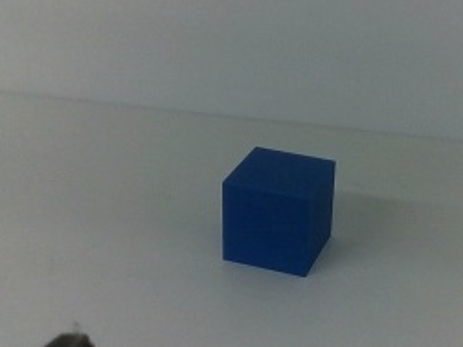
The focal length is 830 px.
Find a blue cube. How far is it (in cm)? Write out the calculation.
Position in the image: (276, 210)
Endpoints: (265, 268), (287, 152)
Size in the image = sqrt((287 - 265)**2 + (268 - 152)**2) = 118 px
Actual size ~ 6.8 cm
Distance = focal length * actual size / size in the image = 830 * 6.8 / 118 = 47.8 cm
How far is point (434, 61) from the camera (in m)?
0.614
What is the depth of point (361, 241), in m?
0.500
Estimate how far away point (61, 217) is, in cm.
51.1
